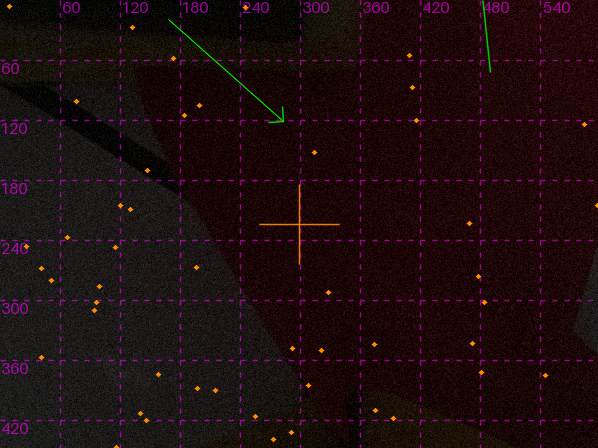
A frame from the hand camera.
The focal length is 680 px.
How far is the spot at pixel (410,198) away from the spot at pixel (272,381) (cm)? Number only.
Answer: 3.8
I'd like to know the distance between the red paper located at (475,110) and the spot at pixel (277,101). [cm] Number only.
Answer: 3.7
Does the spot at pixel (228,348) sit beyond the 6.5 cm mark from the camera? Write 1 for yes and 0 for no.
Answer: 1
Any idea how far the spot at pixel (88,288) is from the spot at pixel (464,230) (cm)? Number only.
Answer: 6.3
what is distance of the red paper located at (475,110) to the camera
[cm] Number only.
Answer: 12.2
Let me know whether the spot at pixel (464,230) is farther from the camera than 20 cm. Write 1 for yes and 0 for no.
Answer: 0
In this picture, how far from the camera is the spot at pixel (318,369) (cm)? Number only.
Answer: 10.7
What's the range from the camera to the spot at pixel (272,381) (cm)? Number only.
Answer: 11.0
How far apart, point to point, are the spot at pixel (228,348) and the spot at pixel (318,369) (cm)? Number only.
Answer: 1.5
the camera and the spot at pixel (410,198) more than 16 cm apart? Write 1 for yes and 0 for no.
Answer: 0
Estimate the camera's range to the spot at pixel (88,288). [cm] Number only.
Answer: 11.0
